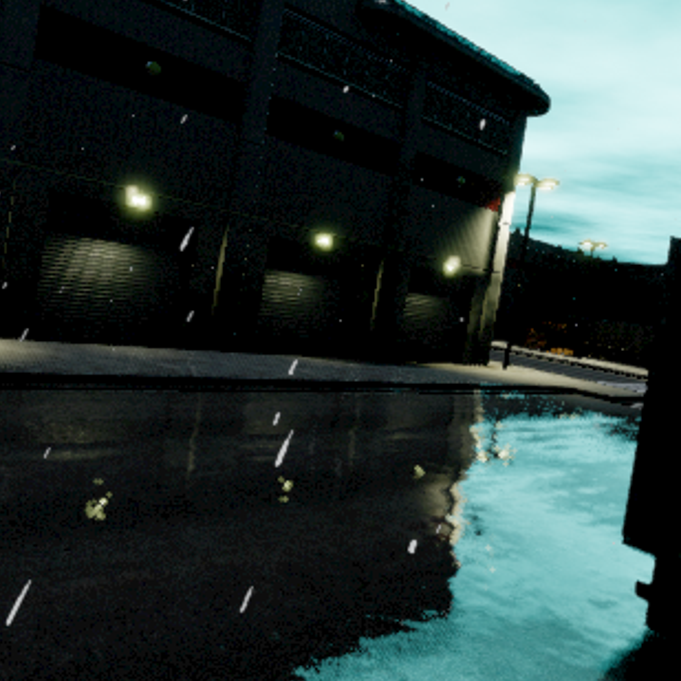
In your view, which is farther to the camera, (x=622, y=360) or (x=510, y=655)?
(x=622, y=360)

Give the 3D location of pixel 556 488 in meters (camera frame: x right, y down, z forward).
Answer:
(4.16, 2.81, 13.43)

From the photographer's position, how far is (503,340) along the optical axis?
71274mm

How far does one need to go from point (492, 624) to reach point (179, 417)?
354 inches

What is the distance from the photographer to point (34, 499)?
8.89 meters

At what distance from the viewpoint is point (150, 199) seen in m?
22.7

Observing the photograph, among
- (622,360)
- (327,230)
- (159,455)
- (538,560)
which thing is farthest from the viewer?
(622,360)

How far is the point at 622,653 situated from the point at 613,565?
2698mm

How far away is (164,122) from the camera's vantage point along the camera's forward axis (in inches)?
888

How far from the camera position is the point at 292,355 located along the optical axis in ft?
89.6

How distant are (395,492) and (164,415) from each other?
558cm

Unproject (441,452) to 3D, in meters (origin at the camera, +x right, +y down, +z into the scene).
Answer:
(2.21, 2.38, 15.06)

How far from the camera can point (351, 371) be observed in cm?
2518

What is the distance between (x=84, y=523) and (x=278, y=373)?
1344 centimetres

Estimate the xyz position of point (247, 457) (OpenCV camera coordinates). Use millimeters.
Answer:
(-1558, 2007, 12355)

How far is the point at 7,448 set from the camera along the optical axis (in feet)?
35.5

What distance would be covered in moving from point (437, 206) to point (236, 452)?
72.8 ft

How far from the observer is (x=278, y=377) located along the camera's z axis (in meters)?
20.6

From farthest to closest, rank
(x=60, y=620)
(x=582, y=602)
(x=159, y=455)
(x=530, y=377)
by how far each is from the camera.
(x=530, y=377)
(x=159, y=455)
(x=582, y=602)
(x=60, y=620)

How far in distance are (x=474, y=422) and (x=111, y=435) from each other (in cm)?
1068

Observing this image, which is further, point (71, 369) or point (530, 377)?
point (530, 377)

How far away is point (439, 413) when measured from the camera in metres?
20.4
